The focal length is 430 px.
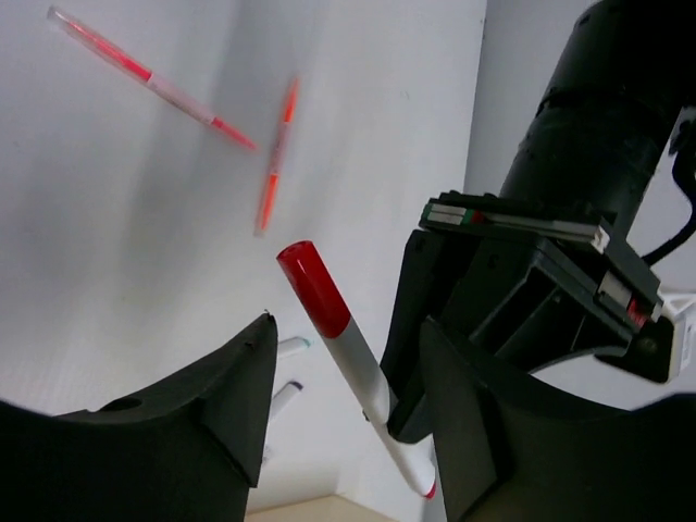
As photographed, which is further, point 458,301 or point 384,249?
point 384,249

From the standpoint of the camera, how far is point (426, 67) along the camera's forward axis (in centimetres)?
57.5

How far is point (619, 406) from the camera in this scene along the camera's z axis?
0.59m

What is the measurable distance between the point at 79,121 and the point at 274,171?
0.477 feet

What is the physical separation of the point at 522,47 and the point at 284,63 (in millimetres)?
648

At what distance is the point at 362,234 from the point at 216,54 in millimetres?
222

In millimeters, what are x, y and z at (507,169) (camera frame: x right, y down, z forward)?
(271, -174, 763)

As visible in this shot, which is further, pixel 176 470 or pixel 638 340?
pixel 638 340

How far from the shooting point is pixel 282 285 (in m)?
0.36

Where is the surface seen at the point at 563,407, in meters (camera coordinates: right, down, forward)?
(0.036, 0.024, 0.073)

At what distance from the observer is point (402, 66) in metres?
0.52

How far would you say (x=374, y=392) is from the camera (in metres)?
0.15

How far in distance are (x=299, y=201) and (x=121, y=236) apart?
0.521ft

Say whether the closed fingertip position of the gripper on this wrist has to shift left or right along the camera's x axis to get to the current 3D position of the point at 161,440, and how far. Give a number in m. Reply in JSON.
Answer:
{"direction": "left", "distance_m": 0.025}

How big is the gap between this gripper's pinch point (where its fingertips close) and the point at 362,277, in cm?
31.2

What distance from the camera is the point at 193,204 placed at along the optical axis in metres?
0.29

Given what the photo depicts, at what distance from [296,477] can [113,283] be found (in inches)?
9.49

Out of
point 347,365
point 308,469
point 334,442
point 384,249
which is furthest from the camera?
point 384,249

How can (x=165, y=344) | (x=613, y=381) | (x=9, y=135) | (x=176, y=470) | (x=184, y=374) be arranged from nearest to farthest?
(x=176, y=470), (x=184, y=374), (x=9, y=135), (x=165, y=344), (x=613, y=381)

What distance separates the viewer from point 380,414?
0.15 metres

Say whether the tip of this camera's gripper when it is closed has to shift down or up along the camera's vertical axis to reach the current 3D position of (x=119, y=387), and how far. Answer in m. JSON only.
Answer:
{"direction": "down", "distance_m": 0.050}

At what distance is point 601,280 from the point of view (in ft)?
0.53

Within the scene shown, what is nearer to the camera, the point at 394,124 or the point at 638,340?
the point at 638,340

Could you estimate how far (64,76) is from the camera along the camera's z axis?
222mm

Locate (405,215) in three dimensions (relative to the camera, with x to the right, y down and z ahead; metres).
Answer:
(0.061, -0.063, 0.535)

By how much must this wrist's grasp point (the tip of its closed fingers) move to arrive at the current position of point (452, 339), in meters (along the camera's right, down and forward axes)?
(0.030, -0.001, -0.030)

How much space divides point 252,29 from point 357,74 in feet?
0.46
